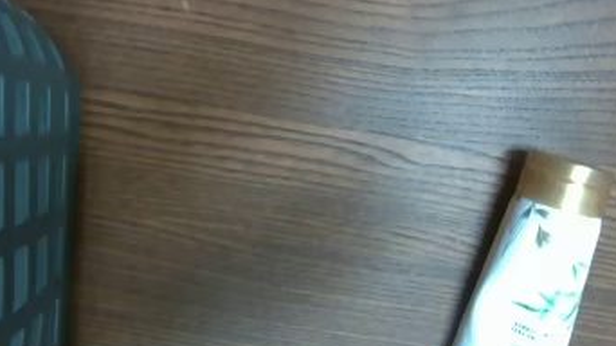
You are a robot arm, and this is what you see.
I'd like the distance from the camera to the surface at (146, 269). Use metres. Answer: Its depth is about 0.350m.
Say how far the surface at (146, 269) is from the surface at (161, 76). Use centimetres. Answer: 11.1cm
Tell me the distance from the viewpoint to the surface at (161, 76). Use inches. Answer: Roughly 13.5in.
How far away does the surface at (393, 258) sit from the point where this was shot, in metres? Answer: About 0.342m.
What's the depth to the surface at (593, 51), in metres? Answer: Depth: 0.328m.
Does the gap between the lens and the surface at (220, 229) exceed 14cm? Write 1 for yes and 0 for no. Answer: 1
